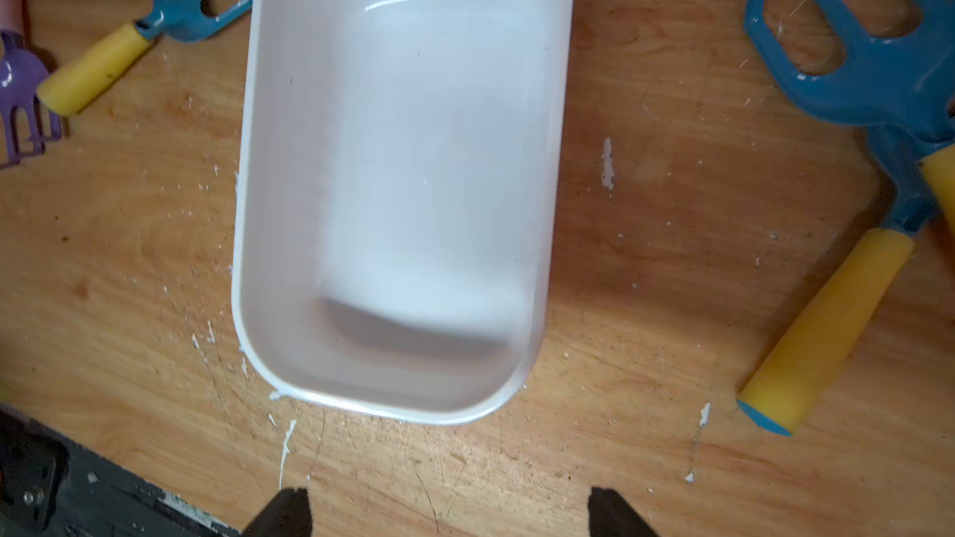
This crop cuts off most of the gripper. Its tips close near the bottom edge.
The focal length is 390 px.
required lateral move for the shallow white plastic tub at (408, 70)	left
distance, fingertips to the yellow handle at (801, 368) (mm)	190
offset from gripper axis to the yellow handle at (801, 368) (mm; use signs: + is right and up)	[+165, -25]
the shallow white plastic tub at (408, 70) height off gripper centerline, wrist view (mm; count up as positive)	+98
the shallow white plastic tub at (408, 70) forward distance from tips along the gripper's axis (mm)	223
